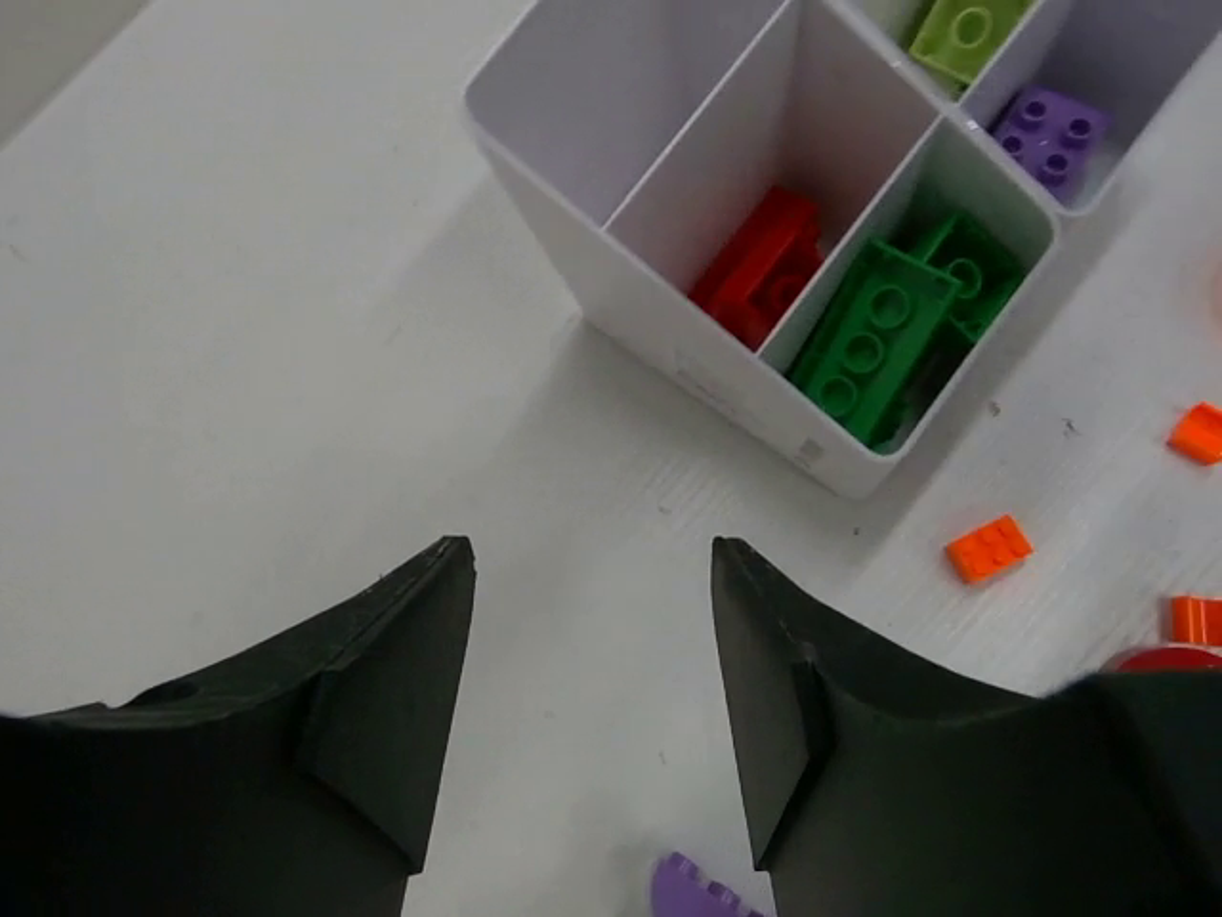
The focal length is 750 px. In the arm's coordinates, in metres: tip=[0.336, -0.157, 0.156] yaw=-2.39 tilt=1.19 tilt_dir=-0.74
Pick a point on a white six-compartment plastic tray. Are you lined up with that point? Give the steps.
White six-compartment plastic tray: pixel (631, 287)
Going straight down, the gripper lands at: (680, 618)
Error right in the picture ≈ 0.000 m
Error up in the picture ≈ 0.089 m
Picture right, in the arm's axes = (cos(yaw), sin(yaw)) = (cos(-2.39), sin(-2.39)) = (-0.731, -0.683)
Picture up, in the arm's axes = (-sin(yaw), cos(yaw)) = (0.683, -0.731)
Move = error right × picture right + error up × picture up = 0.000 × (-0.731, -0.683) + 0.089 × (0.683, -0.731) = (0.061, -0.065) m
New position = tip + move = (0.336, -0.157) + (0.061, -0.065) = (0.397, -0.222) m
Length of the move = √(0.061² + (-0.065)²) = 0.089 m
Lined up (within 0.02 m)? 0.089 ≥ 0.02, so no
